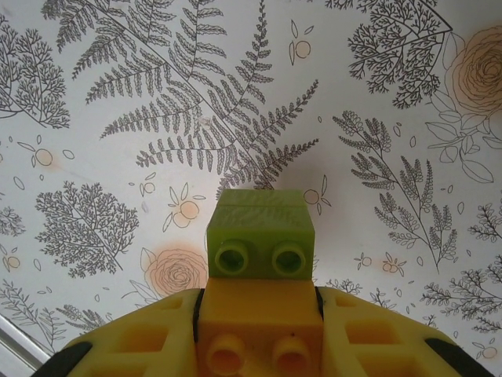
To pick up the lime-green brick near (x=260, y=236), how wide is it across?
roughly 3.2cm

Which one is more distant from the lens: the table near (x=118, y=94) or the orange brick near (x=257, y=331)?
the table

The table near (x=118, y=94) is how far from the orange brick near (x=257, y=331)?
roughly 13.0cm

